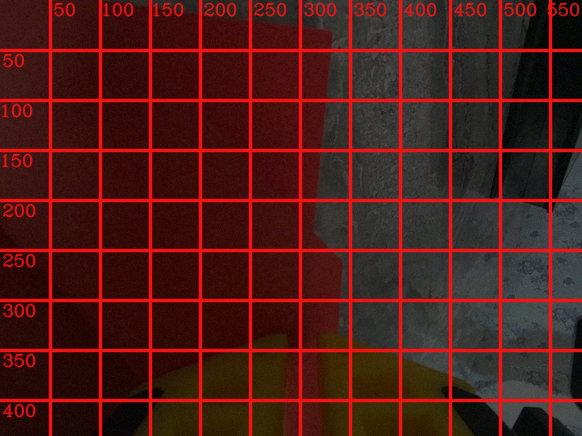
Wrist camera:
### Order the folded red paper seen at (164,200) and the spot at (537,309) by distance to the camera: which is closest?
folded red paper seen at (164,200)

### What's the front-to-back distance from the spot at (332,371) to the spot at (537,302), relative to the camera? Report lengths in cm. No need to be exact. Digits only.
51

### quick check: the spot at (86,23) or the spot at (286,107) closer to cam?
spot at (86,23)

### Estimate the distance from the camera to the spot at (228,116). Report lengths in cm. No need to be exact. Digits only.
6

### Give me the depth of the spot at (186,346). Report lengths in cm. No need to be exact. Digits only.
7

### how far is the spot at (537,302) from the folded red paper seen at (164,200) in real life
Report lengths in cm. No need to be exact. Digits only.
68

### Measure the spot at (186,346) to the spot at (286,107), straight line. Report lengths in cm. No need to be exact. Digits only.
5

